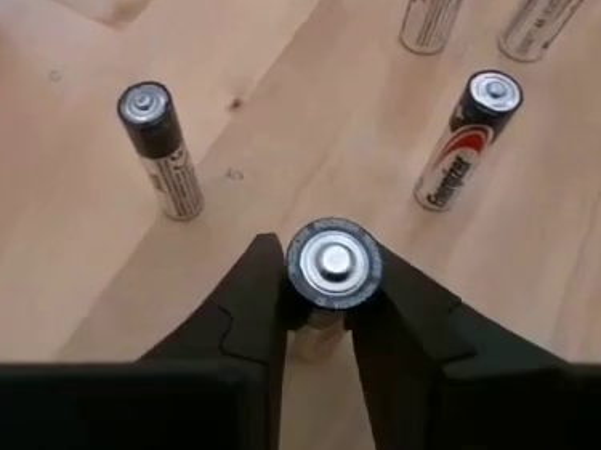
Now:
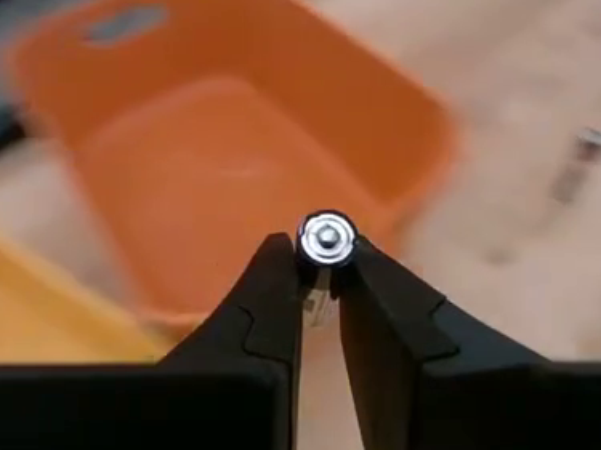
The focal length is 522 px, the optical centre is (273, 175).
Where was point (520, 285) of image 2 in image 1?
[150, 39]
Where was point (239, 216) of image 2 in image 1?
out of view
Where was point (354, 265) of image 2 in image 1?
on the gripper
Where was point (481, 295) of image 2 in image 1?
[91, 65]
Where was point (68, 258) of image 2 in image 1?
out of view
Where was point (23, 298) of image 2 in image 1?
out of view
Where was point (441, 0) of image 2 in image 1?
out of view
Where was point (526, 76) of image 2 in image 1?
out of view
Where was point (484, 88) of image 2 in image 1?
out of view
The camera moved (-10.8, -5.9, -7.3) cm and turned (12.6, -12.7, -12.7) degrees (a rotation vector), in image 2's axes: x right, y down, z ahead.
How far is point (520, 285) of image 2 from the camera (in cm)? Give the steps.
In image 1: (150, 39)
Lens distortion: small
Corrected for the turn = (150, 39) rotated by (-12.6, 12.7, 12.7) degrees = (288, 148)
Parallax in x = 288 - 520 = -232 px
Pixels from centre = 288 - 273 = 15 px
Depth = (focal length * move right - pixels from centre * move ahead) / parallax = (522 * (-10.8) - 15 * (-7.3)) / (-232) = (-5637.6 - (-109.5)) / (-232) = -5528.1 / (-232) = 23.8 cm
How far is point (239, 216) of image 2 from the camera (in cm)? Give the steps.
In image 1: out of view, so can't triangulate
Depth ≈ 27.2 cm
